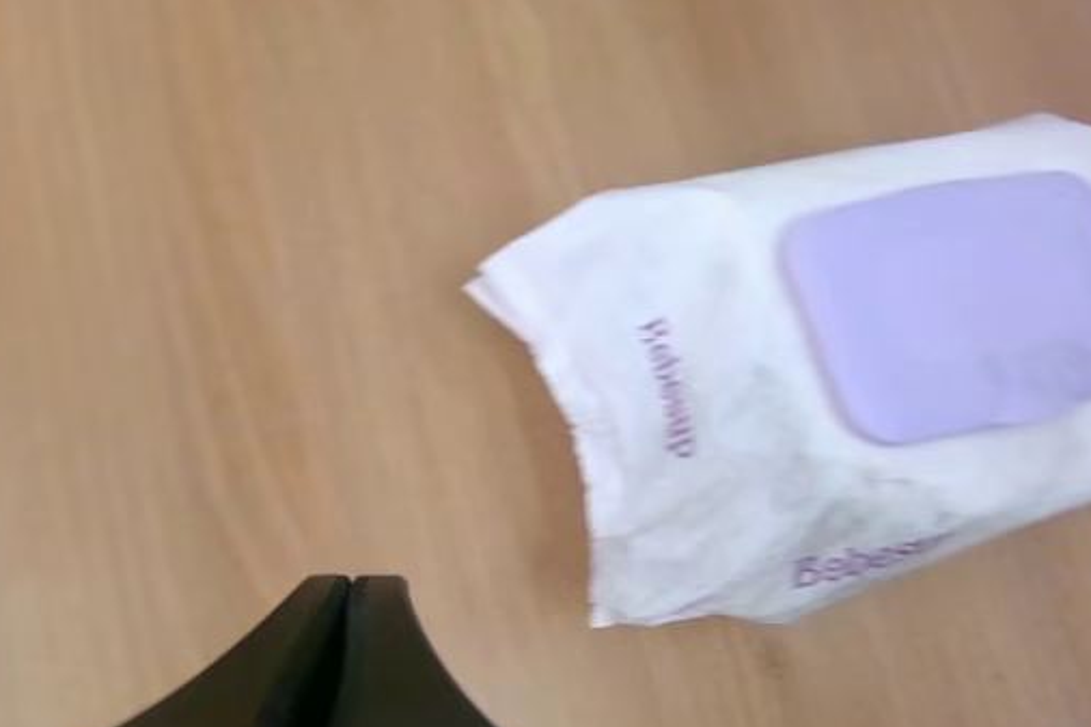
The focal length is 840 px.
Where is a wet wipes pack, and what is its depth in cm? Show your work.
Location: (701, 443)
Edges: (779, 165), (856, 592)
Size in the image = √((856 - 779)² + (592 - 165)²) = 434 px
Actual size ≈ 12.1 cm
Distance = focal length · actual size / size in the image = 840 · 12.1 / 434 = 23.4 cm
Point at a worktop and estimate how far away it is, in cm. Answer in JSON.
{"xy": [57, 247], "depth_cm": 26.4}
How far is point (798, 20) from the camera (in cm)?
33.2
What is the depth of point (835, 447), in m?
0.22
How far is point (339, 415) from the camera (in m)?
0.27
